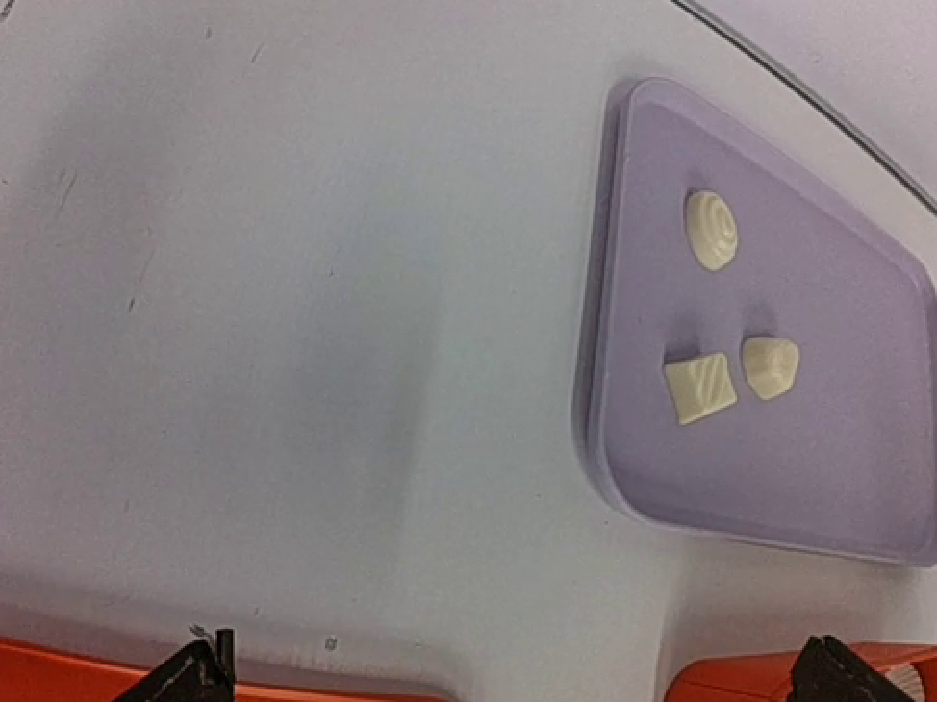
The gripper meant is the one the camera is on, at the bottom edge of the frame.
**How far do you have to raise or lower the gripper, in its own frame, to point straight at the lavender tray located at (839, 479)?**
down: 11.5 cm

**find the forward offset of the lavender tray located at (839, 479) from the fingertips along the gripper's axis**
20.4 cm

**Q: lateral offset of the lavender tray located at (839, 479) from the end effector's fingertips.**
right: 18.0 cm

